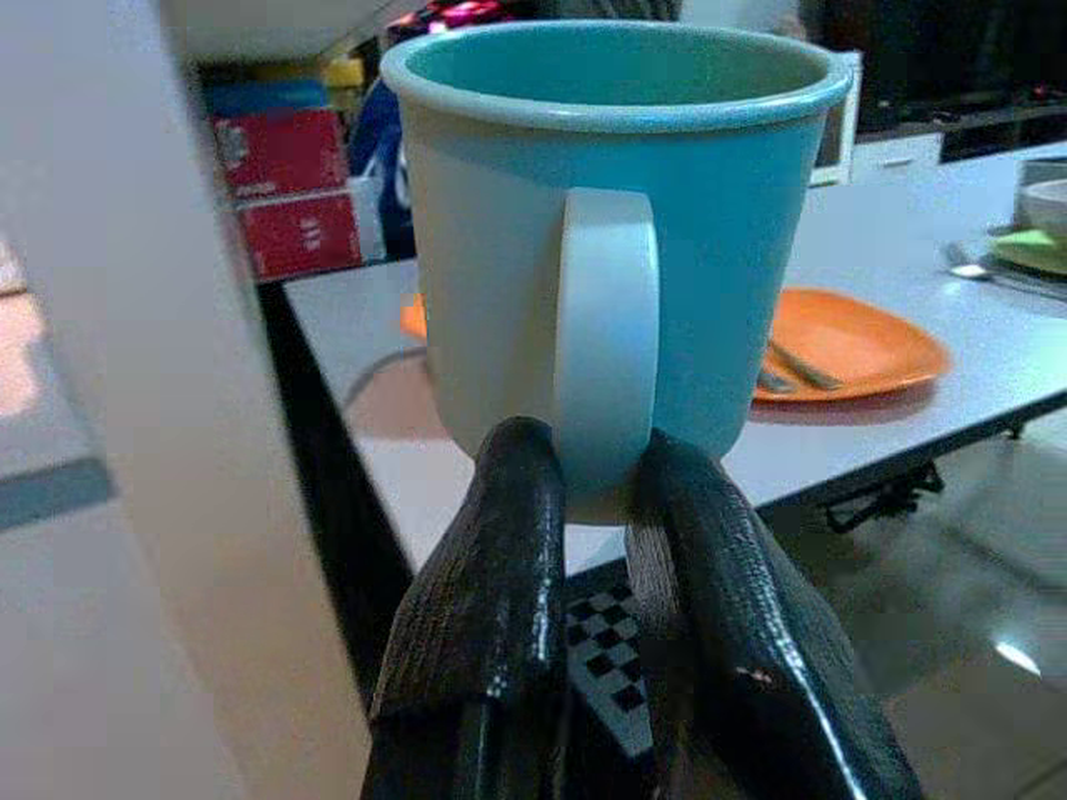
the depth move for the mug to reach the orange plate at (846, 337), relative to the camera, is farther
direction to move the orange plate at (846, 337) to reach the handle, left or right: left
Pushing the orange plate at (846, 337) to the handle moves it, in depth from the camera, closer
